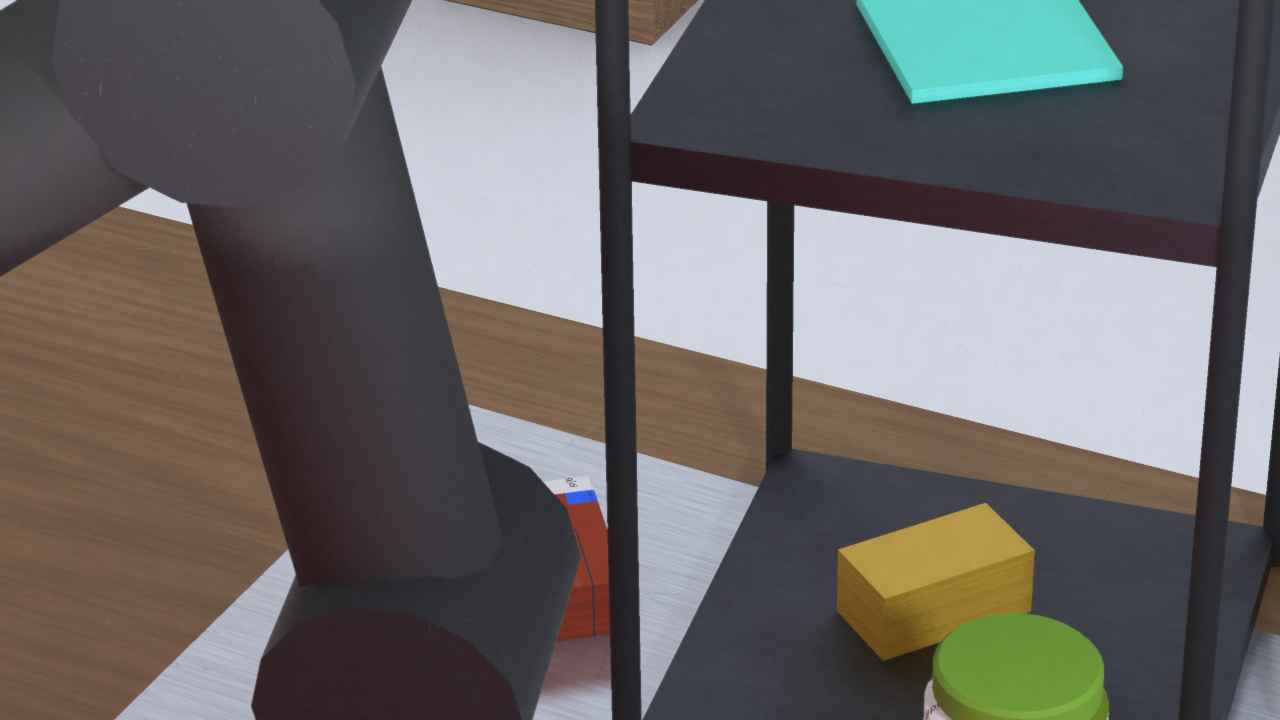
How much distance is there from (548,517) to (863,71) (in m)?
0.218

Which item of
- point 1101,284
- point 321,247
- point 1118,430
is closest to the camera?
point 321,247

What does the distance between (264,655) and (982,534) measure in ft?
1.362

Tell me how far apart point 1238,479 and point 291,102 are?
5.901 ft

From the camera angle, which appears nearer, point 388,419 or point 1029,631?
point 388,419

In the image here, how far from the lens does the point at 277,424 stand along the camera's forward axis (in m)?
1.303

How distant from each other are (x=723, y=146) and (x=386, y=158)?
6.82 inches

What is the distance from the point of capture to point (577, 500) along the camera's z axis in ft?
5.553

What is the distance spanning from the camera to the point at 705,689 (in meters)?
1.592

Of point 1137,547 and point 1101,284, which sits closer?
point 1137,547

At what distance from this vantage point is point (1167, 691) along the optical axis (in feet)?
5.205

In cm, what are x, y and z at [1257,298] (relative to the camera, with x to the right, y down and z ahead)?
(53.2, -5.3, 311.9)

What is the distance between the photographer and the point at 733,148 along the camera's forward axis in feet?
4.550

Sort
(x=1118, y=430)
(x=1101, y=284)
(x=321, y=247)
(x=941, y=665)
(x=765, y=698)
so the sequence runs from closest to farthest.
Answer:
1. (x=321, y=247)
2. (x=941, y=665)
3. (x=765, y=698)
4. (x=1118, y=430)
5. (x=1101, y=284)

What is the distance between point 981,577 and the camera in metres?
1.610

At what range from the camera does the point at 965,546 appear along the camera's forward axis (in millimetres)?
1621

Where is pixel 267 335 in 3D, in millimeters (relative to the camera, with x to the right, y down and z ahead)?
(-132, -9, 1280)

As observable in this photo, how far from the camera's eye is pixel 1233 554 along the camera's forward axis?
5.482 feet

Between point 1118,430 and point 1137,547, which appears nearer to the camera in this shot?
point 1137,547

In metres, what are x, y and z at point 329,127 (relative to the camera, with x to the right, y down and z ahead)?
(-0.104, -0.078, 1.207)

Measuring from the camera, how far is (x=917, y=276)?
3.157m

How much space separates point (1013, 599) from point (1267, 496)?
0.139m

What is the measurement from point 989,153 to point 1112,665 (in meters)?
0.317
